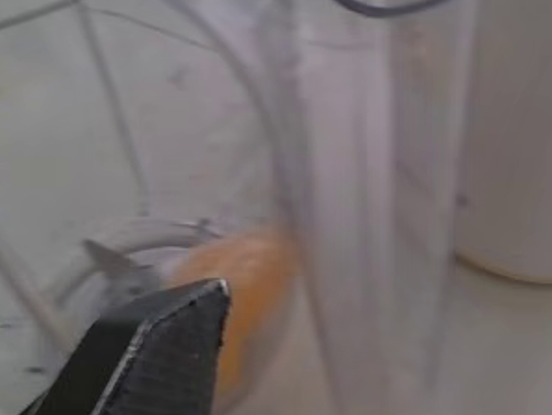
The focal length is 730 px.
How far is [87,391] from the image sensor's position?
6.7 cm

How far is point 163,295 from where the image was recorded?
89 millimetres

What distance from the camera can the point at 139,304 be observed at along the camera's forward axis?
0.084 meters

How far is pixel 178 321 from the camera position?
8.3cm
